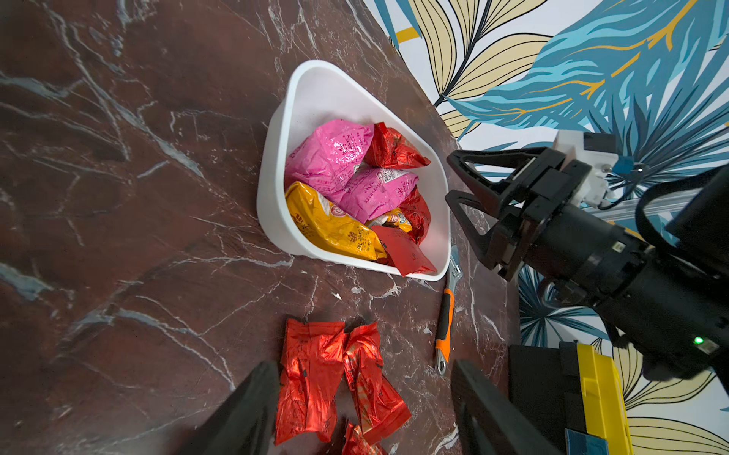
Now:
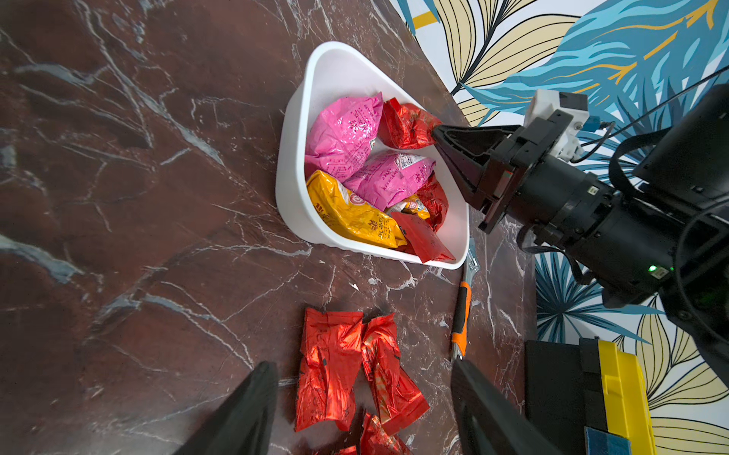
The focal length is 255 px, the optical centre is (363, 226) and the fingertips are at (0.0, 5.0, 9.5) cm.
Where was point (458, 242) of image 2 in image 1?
[440, 253]
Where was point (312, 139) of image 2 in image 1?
[303, 157]
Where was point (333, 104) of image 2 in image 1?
[324, 125]
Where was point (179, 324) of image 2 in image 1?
[154, 339]
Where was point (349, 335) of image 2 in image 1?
[330, 345]
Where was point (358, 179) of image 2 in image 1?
[341, 192]
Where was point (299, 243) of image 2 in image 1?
[280, 254]
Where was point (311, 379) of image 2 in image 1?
[291, 391]
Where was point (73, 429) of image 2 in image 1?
[39, 452]
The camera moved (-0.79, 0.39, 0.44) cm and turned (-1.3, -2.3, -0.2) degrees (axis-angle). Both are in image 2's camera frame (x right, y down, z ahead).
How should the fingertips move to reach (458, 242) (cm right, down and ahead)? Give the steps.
Match in image 1: (440, 253)
Lens distortion: small
With the camera's turn undone = (440, 253) rotated by (1.3, 2.3, 0.2) degrees = (451, 248)
Disparity in x = 451 - 458 = -7 px, too small to triangulate
Depth by eye ≈ 32.6 cm
Right of the camera ≈ 12.1 cm
Down from the camera ≈ 1.9 cm
From the fingertips = (right, down, depth) - fingertips = (12.1, 1.9, 32.6) - (0.0, 5.0, 9.5) = (12.1, -3.1, 23.1) cm
Would the fingertips close on that exact spot? no
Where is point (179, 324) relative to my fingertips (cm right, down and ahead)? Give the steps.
Match in image 1: (154, 339)
Lens distortion: small
With the camera's turn undone = (154, 339) rotated by (1.3, 2.3, 0.2) degrees = (172, 328)
Disparity in x = 172 - 179 = -7 px, too small to triangulate
Depth by eye ≈ 16.6 cm
Right of the camera ≈ -12.0 cm
Down from the camera ≈ 6.0 cm
From the fingertips = (right, down, depth) - fingertips = (-12.0, 6.0, 16.6) - (0.0, 5.0, 9.5) = (-12.0, 1.0, 7.1) cm
Would the fingertips close on that exact spot? no
